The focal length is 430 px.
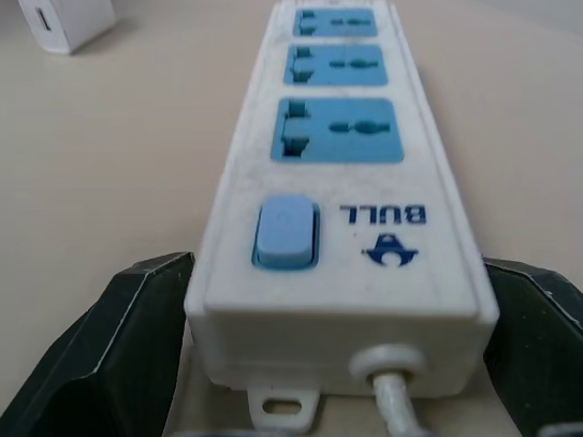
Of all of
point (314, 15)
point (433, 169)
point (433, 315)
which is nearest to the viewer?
point (433, 315)

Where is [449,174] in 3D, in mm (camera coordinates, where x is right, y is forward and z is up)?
(36, 98, 10)

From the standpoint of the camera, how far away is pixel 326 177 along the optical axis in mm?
95

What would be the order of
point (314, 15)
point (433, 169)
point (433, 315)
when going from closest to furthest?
point (433, 315) < point (433, 169) < point (314, 15)

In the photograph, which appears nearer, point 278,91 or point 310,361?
point 310,361

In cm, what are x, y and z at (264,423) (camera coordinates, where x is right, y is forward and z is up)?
(-0.6, 8.7, -4.3)

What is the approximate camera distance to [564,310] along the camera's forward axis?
0.219 feet

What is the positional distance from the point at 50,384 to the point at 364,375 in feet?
0.169

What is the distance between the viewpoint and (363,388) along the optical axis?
84 millimetres

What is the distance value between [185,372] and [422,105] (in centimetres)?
9.5

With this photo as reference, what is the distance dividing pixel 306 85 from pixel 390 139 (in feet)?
0.113

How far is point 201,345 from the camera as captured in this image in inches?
3.06

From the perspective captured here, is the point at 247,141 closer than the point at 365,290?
No

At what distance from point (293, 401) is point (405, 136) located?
0.068m

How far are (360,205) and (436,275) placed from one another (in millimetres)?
22

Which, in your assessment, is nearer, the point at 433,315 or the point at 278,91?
the point at 433,315

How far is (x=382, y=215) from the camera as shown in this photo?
0.283ft

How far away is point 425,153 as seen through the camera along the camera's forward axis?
103 mm

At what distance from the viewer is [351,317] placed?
71 millimetres

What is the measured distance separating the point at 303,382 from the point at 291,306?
23 millimetres

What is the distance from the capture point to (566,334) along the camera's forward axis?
0.212 ft

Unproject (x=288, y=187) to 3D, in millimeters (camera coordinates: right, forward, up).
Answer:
(-1, 93, 7)

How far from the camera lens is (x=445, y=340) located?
0.243ft
